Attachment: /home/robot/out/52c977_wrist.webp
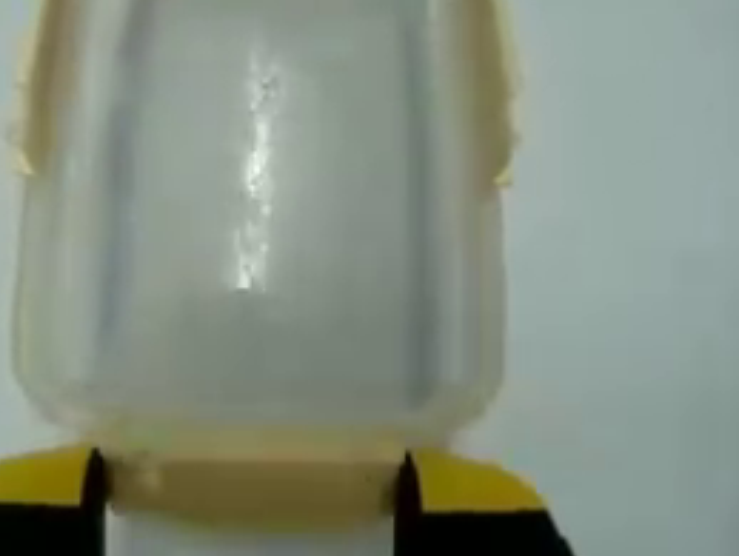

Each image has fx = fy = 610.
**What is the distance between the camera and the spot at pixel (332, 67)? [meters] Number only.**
0.144

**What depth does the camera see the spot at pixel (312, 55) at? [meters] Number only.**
0.143

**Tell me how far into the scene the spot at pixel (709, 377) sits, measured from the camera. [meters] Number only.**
0.207

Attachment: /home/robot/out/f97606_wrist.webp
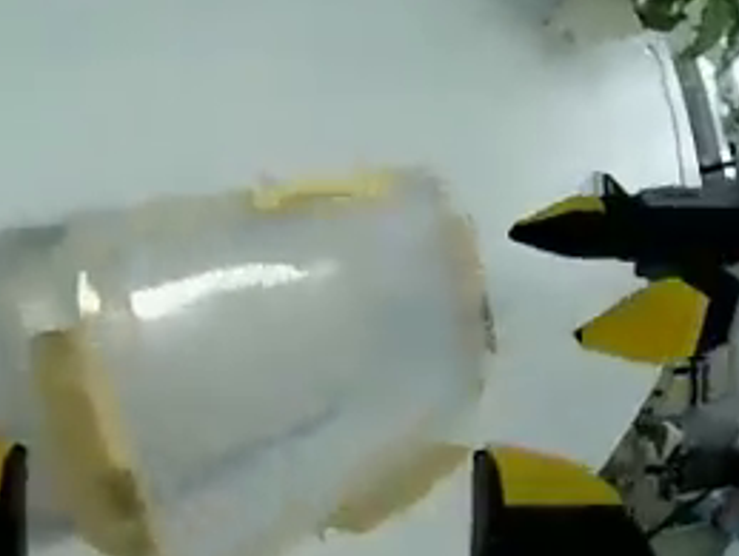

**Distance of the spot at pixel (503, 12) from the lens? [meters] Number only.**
0.527

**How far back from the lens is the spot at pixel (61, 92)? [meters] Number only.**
0.194

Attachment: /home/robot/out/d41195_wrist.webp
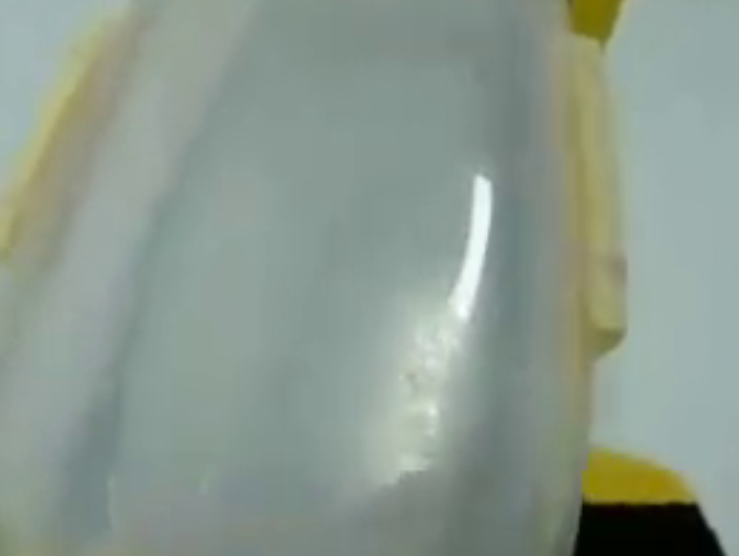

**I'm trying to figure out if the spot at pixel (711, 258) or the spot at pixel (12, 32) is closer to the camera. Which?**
spot at pixel (711, 258)

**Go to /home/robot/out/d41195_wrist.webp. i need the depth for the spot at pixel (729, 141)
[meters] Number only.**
0.186

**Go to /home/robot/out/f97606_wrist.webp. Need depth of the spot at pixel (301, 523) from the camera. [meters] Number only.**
0.169

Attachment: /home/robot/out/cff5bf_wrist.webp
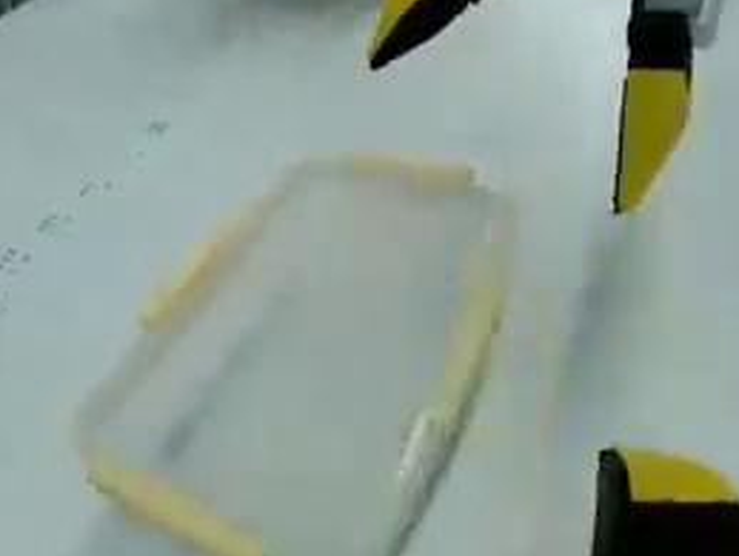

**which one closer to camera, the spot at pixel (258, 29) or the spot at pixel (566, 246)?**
spot at pixel (566, 246)

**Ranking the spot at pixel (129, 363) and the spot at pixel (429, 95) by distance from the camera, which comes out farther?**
spot at pixel (429, 95)

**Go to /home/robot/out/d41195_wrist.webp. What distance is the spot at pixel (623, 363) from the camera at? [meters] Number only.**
0.161

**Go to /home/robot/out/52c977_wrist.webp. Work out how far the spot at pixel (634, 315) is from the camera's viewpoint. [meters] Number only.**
0.205

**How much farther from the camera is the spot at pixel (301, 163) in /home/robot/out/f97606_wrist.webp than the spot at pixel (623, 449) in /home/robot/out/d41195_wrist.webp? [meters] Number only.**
0.138

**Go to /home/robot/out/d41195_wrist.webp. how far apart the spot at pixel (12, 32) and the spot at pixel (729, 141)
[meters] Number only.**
0.311

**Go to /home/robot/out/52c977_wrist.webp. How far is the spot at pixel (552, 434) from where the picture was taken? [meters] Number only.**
0.198

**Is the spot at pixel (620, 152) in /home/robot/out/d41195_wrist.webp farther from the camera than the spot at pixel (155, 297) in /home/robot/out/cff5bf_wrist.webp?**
No

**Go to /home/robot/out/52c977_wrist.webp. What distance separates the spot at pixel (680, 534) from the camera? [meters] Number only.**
0.200

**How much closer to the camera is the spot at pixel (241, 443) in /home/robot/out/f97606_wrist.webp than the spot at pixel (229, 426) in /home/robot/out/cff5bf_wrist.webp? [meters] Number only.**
0.110

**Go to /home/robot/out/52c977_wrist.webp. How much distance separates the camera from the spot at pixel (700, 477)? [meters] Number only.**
0.203

